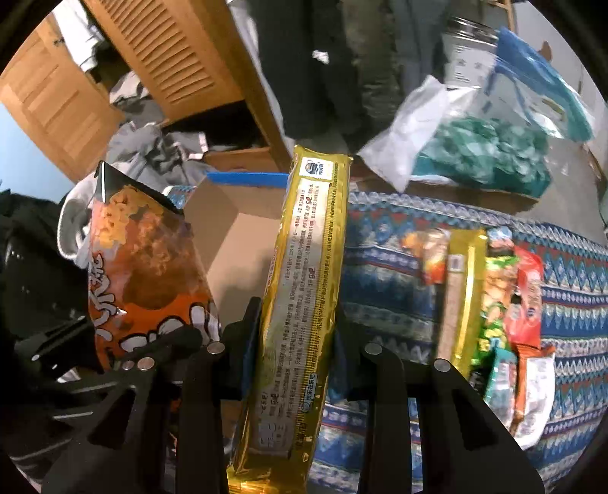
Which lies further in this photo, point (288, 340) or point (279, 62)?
point (279, 62)

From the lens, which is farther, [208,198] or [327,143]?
[327,143]

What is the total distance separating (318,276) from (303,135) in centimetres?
49.0

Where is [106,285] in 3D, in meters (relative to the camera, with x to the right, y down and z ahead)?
(-0.089, 0.019, 0.084)

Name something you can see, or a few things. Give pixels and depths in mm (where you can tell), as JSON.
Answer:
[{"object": "wooden louvred cabinet", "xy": [171, 57]}, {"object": "long gold-yellow snack pack", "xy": [307, 285], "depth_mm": 97}, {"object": "orange bag", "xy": [144, 266], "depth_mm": 96}, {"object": "blue patterned cloth", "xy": [380, 266], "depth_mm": 281}]

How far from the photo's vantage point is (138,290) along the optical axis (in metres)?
0.094

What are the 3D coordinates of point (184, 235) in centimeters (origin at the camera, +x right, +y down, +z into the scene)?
(-6.2, -0.6, 12.3)

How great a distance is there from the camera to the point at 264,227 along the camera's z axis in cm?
39.5

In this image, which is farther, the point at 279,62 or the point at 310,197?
the point at 279,62

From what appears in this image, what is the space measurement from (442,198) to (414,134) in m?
0.146

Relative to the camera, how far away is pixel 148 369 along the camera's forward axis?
0.195 feet

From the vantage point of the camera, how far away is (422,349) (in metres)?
0.228

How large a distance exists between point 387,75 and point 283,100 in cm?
24.6

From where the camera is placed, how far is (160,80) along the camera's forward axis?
1.823 feet

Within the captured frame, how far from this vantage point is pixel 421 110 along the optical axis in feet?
1.133

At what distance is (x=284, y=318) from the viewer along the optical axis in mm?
90

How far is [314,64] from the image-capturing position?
0.387 meters

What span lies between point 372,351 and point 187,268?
9.7 cm
